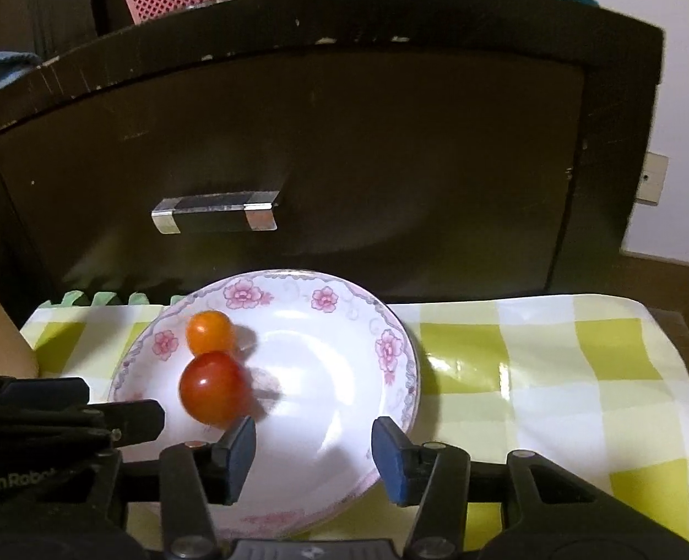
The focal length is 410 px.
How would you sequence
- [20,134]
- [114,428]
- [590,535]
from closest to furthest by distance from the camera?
[590,535] → [114,428] → [20,134]

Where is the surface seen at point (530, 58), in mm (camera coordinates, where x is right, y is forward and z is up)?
(101, 182, 122)

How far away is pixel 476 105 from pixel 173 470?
0.220 metres

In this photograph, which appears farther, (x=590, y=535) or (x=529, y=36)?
(x=529, y=36)

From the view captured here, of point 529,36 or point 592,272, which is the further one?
point 592,272

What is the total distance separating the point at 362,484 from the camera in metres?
0.171

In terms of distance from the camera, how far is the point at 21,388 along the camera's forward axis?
143 millimetres

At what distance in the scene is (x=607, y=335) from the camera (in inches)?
9.71

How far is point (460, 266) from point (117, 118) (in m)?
0.259

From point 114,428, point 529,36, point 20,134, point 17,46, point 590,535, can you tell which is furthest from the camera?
point 17,46

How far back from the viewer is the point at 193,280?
0.323 m

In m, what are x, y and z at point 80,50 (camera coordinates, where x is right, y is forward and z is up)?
(-0.171, 0.203, 0.163)

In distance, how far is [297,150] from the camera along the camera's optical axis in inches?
9.54

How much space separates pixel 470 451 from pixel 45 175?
0.381 m

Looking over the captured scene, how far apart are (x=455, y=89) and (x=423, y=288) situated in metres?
0.142

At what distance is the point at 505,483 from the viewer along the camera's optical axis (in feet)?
0.259

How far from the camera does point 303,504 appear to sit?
0.584ft

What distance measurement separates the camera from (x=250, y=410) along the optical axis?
23.8 cm

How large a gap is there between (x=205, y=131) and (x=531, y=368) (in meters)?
0.256

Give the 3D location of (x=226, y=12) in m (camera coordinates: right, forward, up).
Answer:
(-0.062, 0.188, 0.153)

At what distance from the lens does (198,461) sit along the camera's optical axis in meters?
0.091

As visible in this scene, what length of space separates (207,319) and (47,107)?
0.211 meters

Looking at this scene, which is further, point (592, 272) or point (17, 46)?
point (17, 46)
